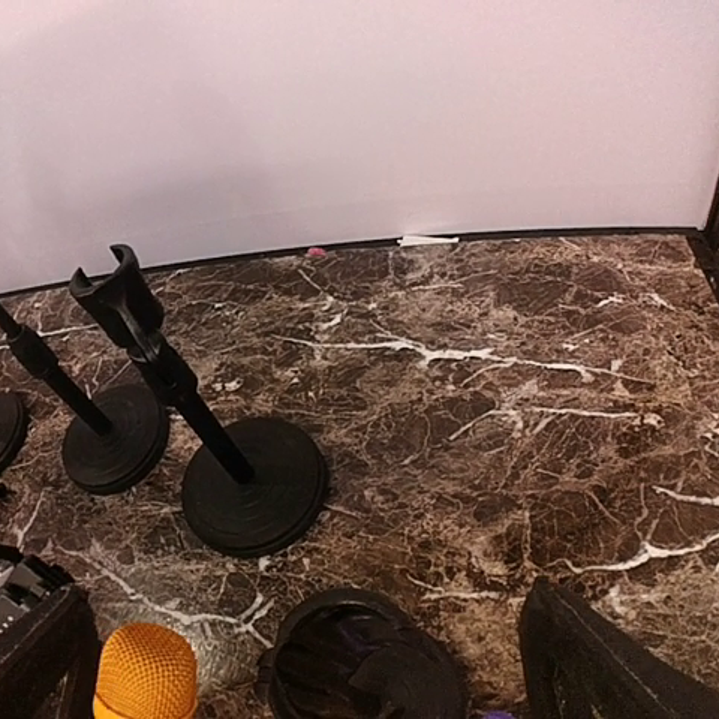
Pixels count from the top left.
[request] Is the orange mic past the 30 cm mark from the gripper's fingertips when measured in a straight line? Reply YES or NO.
[reply] NO.
[request] In the picture, would the orange mic be moved right or left to get to the stand seen at (256, 475)?
[reply] right
[request] Answer down or up: on screen, which way is the orange mic from the stand seen at (256, 475)?
[reply] down
